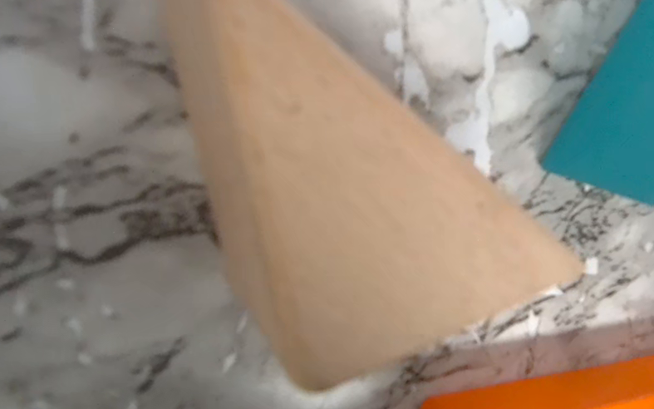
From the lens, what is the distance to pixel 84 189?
0.243 feet

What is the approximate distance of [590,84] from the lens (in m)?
0.10

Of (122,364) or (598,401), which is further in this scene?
(598,401)

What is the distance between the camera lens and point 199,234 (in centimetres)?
8.0

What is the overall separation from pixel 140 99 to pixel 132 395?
0.04m

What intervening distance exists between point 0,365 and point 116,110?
0.03m

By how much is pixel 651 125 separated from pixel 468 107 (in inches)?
1.20

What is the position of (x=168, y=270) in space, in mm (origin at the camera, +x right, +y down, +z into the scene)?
(-19, 8, 80)

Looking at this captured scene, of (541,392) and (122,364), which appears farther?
(541,392)

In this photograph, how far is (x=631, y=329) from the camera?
0.12 metres

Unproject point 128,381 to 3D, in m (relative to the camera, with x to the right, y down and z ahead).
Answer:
(-0.024, 0.022, 0.082)

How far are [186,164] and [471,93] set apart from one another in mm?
44

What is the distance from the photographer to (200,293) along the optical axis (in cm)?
8.2

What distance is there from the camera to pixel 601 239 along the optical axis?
0.11 metres

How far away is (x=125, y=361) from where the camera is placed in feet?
0.27

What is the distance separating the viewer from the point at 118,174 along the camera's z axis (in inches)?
2.94

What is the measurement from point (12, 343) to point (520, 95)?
7.9cm

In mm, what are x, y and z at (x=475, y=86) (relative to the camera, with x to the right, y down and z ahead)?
(25, -18, 90)

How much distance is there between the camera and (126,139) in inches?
2.92
